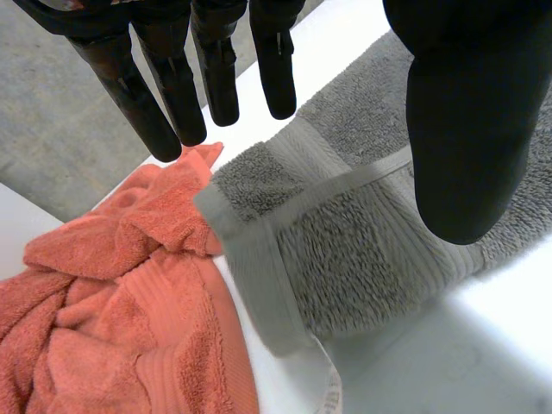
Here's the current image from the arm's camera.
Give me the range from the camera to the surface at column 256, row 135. The range from the camera to the surface at column 256, row 135 is 0.409 m.
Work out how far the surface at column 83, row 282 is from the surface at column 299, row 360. The surface at column 83, row 282 and the surface at column 299, row 360 sit about 0.249 m from each other.
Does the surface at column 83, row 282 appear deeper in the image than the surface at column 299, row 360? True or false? true
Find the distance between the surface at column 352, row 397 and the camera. The distance between the lens and the surface at column 352, row 397 is 0.158 m.
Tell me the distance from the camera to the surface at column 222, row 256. The camera is separated from the surface at column 222, row 256 by 0.287 m.
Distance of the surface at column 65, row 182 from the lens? The image puts the surface at column 65, row 182 at a depth of 0.586 m.
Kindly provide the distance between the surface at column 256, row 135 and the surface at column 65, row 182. Taking depth into account, the surface at column 256, row 135 and the surface at column 65, row 182 are 0.390 m apart.
